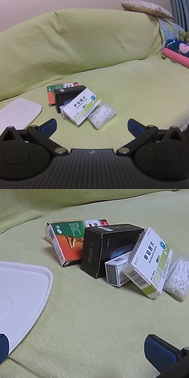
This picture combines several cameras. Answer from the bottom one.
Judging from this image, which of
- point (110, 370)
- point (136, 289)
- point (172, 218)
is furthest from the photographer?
point (172, 218)

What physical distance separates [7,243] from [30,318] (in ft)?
0.93

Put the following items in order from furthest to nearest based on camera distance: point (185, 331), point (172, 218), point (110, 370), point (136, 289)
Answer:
point (172, 218), point (136, 289), point (185, 331), point (110, 370)

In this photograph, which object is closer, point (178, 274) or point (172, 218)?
point (178, 274)

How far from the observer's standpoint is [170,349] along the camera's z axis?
108mm

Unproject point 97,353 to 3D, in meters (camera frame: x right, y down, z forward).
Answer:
(0.005, 0.086, 0.254)

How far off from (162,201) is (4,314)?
2.308 feet

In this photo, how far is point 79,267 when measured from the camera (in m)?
0.40

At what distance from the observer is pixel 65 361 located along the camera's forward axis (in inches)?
9.46

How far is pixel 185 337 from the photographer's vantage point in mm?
281

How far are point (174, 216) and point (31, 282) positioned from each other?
1.651 feet

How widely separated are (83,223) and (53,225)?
0.247ft

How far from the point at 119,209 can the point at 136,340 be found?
50.6 cm

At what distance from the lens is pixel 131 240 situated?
0.39 metres

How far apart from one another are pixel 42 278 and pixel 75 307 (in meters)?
0.09

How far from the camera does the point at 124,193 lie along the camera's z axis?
30.23 inches

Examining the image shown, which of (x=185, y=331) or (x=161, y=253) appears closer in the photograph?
(x=185, y=331)

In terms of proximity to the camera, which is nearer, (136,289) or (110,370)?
(110,370)

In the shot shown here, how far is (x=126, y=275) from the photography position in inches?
13.16

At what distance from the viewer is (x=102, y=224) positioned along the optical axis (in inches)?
18.58

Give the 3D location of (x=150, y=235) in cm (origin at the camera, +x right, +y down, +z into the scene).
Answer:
(10.3, -8.8, 37.5)

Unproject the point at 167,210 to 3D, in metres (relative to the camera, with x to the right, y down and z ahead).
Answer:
(0.253, -0.247, 0.665)

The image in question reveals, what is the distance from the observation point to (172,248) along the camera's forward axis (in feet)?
1.55
